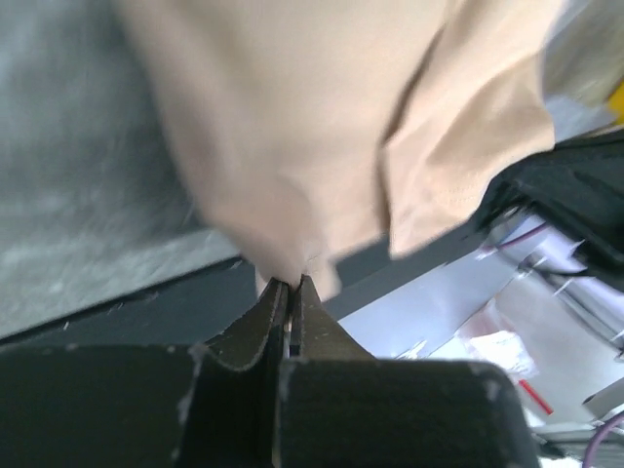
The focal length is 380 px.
Quick one: depth of pixel (x=432, y=30) in centimeters? Write numbers in words. Answer: Fifteen centimetres
Quick check: how far is pixel (x=432, y=30) from pixel (x=400, y=239) in centimeters? Write numbers in words. Answer: Ten centimetres
How far does the camera sit from pixel (x=600, y=93) in centimeters? Write numbers in words. Answer: Thirty-three centimetres
Find the difference in distance from the camera, pixel (x=400, y=239) versus pixel (x=106, y=191). Measure in centimeters. Write numbers in words. Answer: Nine centimetres
From the camera's point of view, which is nearer: pixel (x=383, y=96) or pixel (x=52, y=125)? Answer: Pixel (x=52, y=125)
